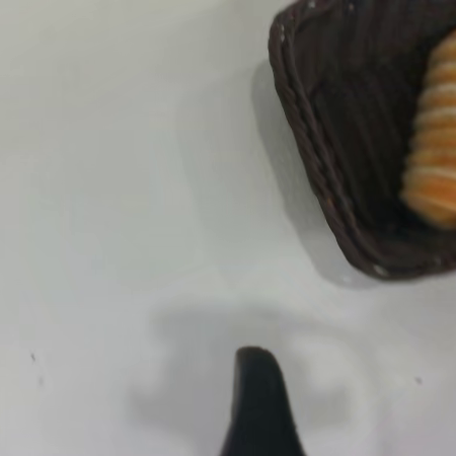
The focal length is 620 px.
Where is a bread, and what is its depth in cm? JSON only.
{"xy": [443, 153], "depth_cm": 40.9}
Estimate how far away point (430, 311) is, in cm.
46.7
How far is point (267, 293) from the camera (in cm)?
48.5
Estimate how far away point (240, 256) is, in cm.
49.1
